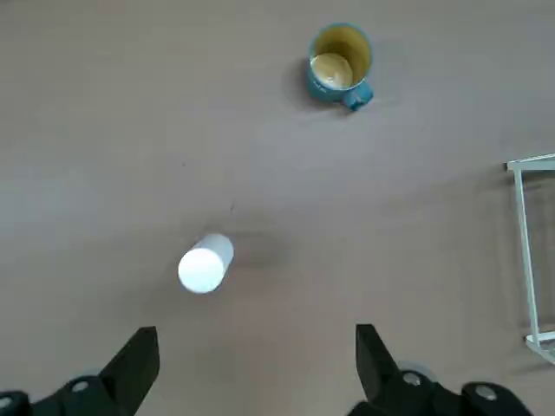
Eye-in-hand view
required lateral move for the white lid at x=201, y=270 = left
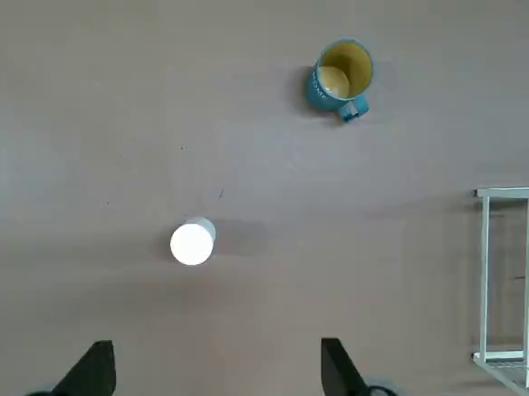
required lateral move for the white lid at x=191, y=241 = left
